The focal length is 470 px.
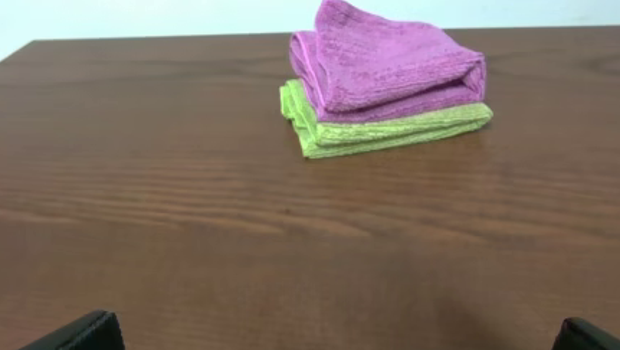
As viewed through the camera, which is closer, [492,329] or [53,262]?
[492,329]

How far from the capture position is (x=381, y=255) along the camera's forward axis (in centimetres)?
30.0

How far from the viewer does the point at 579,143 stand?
366 mm

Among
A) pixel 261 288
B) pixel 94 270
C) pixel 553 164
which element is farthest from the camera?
pixel 553 164

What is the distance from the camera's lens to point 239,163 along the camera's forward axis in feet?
1.312

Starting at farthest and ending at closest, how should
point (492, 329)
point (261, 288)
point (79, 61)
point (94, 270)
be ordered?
point (79, 61) → point (94, 270) → point (261, 288) → point (492, 329)

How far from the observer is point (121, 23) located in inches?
26.69

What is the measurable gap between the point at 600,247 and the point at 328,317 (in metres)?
0.176

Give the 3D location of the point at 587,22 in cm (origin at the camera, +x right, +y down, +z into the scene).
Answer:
(34.3, -18.8, 55.6)

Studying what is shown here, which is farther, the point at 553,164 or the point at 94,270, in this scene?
the point at 553,164

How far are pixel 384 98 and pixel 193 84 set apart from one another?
25.4cm

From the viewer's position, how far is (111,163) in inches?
16.65

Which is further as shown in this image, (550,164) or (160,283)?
(550,164)

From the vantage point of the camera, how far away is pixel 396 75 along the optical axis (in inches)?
14.22

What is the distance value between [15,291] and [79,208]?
0.081 meters

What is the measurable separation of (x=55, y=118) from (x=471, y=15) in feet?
1.635

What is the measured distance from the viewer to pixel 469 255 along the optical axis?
29.1cm

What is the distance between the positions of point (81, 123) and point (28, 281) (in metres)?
0.212

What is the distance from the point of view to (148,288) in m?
0.303

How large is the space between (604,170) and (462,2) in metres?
0.319

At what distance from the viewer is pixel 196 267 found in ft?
1.026

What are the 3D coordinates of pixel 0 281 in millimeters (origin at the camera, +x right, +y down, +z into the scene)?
(-209, 72, 324)

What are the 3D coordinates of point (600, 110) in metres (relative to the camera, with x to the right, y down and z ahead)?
(0.257, -0.057, 0.399)
